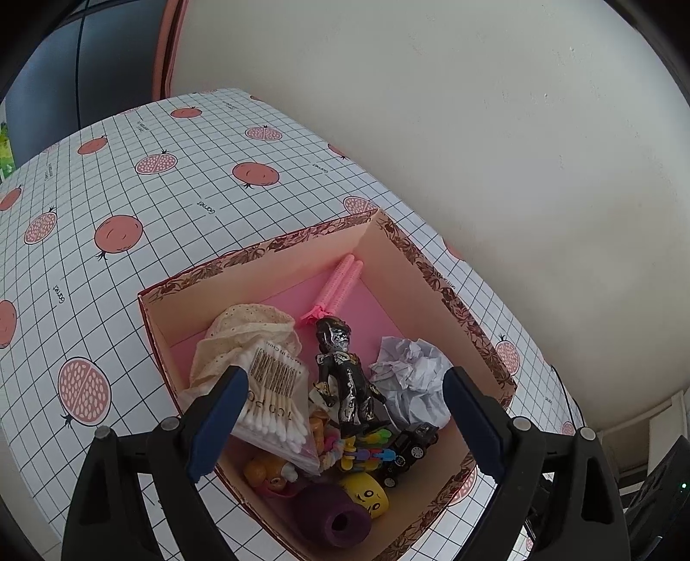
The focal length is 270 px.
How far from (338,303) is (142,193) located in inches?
12.05

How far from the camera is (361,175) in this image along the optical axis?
454mm

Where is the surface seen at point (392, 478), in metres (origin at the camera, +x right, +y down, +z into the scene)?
(0.041, 0.155, 0.185)

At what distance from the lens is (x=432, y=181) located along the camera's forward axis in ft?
1.482

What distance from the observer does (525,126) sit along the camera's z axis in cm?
28.8

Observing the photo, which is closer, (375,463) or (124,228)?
(375,463)

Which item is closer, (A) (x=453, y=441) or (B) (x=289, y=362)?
(B) (x=289, y=362)

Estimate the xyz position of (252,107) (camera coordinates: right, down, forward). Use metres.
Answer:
(-0.214, -0.445, 0.479)

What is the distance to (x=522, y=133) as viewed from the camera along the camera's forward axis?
0.979 feet

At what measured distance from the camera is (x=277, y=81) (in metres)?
0.506

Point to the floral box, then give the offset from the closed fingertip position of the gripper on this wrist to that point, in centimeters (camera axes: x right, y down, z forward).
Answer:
[457, 302], offset (10.8, -2.9, 10.5)

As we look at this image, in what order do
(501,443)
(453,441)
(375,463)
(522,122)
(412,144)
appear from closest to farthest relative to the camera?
1. (501,443)
2. (375,463)
3. (453,441)
4. (522,122)
5. (412,144)

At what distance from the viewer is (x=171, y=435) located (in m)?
0.061

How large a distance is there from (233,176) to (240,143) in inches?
4.31

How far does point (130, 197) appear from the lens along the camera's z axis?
251 mm

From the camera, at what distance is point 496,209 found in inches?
15.84

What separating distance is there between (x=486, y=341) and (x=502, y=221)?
298mm

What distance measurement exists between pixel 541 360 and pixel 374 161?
1.712 feet
